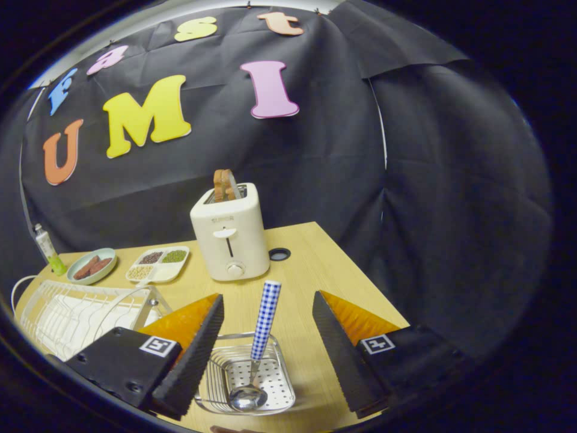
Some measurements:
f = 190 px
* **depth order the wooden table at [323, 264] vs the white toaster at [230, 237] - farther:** The wooden table
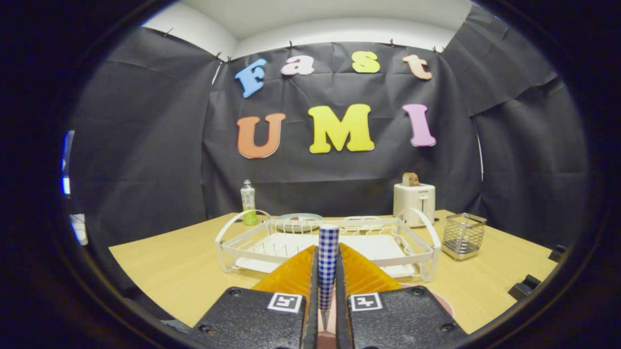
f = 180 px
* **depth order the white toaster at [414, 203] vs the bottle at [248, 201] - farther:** The bottle
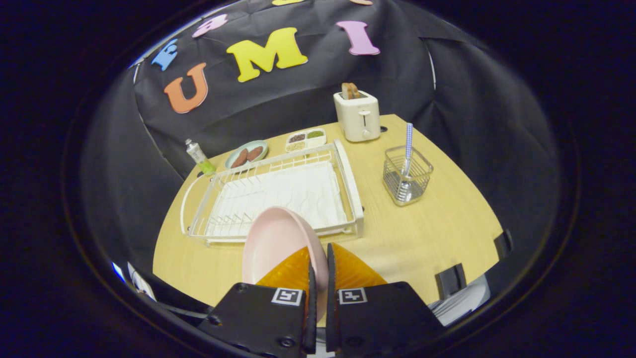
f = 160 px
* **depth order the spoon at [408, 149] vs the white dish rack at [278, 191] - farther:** The white dish rack
